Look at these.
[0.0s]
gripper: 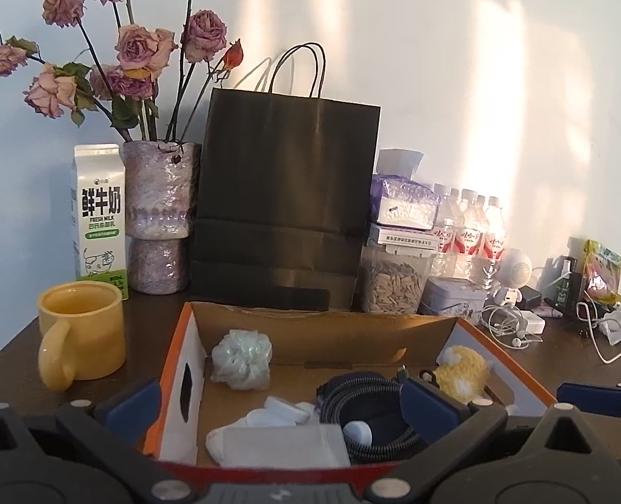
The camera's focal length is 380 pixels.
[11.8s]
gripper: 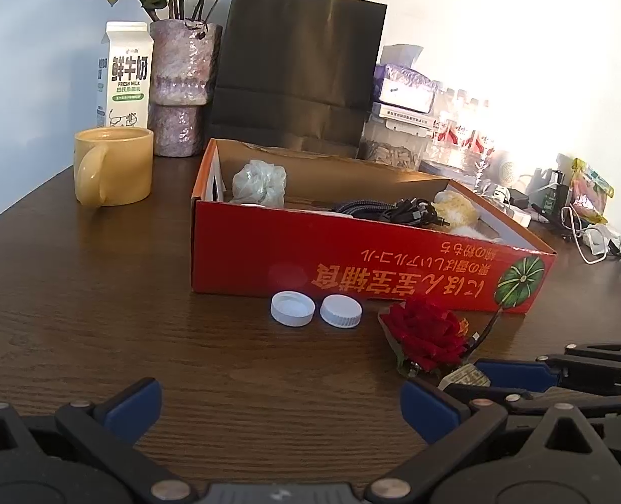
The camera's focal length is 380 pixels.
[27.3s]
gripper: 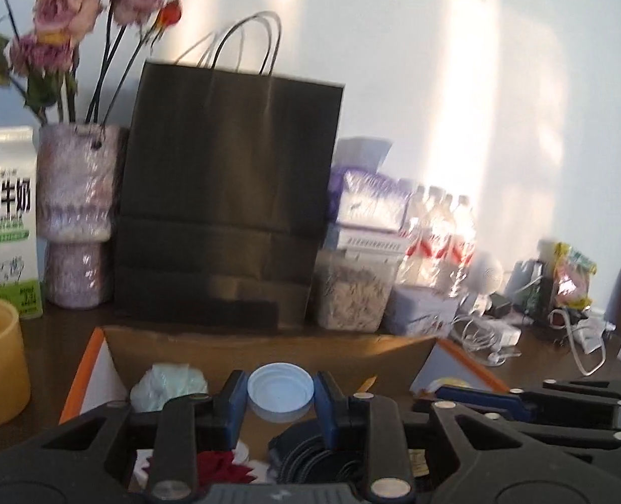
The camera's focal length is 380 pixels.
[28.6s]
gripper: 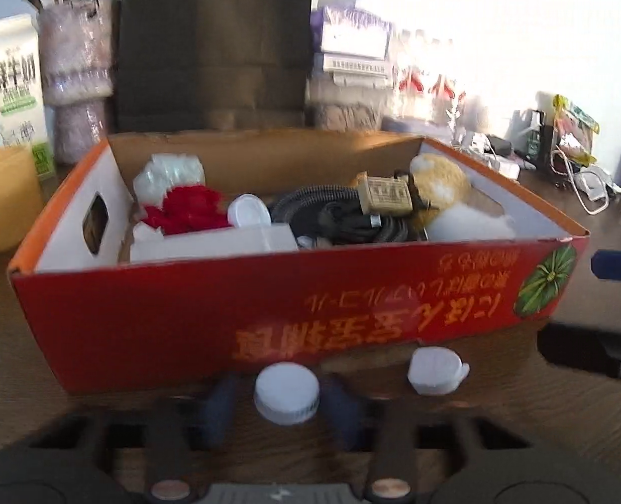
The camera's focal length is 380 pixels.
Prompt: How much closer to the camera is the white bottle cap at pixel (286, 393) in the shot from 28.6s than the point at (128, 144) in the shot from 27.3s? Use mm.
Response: 247 millimetres.

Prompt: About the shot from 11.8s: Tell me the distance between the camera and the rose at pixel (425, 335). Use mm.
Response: Approx. 224 millimetres.

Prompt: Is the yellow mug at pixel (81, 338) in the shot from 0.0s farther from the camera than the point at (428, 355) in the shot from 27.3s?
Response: No.

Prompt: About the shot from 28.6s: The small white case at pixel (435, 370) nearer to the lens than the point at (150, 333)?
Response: No.

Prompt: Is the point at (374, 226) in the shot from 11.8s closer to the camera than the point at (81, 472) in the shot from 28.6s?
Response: No.

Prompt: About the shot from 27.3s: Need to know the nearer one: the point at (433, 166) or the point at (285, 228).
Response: The point at (285, 228).

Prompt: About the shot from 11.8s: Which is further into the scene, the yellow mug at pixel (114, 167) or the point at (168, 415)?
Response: The yellow mug at pixel (114, 167).

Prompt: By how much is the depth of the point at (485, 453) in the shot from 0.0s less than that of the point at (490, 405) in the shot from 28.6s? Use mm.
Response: 92 millimetres.

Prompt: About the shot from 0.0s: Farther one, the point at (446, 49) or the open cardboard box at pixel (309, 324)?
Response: The point at (446, 49).

